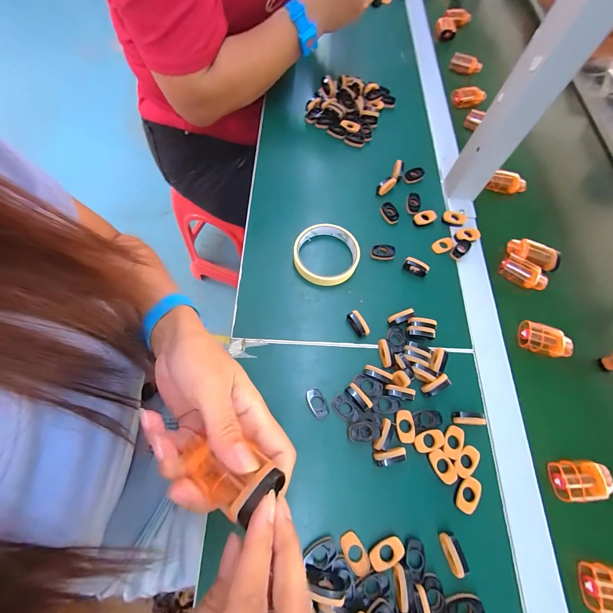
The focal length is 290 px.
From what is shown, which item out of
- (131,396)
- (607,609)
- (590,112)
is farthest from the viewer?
(590,112)

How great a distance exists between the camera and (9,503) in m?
0.15

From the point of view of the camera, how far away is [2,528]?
0.15m

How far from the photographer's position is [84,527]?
0.18 meters

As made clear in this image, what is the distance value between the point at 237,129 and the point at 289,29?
0.585 ft

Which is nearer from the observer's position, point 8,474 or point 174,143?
point 8,474

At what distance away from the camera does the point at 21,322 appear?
0.538ft

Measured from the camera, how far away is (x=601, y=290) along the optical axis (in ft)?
2.69

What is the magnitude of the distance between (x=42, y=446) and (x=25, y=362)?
0.165 ft

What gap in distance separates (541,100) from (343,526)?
1.626ft

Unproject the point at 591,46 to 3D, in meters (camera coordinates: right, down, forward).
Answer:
(0.262, -0.239, 0.267)

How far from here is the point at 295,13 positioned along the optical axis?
0.42m

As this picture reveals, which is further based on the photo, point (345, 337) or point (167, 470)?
point (345, 337)

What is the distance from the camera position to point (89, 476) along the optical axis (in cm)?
19.0

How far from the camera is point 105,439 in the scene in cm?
20.1

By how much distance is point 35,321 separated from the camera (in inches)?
6.71

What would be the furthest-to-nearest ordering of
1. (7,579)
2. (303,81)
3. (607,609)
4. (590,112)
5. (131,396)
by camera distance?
1. (590,112)
2. (303,81)
3. (607,609)
4. (131,396)
5. (7,579)

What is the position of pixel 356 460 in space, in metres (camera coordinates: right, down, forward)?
(0.053, 0.163, 0.308)

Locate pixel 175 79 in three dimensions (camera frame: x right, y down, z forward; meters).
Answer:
(-0.190, -0.328, 0.421)

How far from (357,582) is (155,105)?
773 millimetres

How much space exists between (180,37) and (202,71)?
0.167 feet

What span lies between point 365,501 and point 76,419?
26.5 cm

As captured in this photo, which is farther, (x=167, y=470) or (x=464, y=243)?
(x=464, y=243)
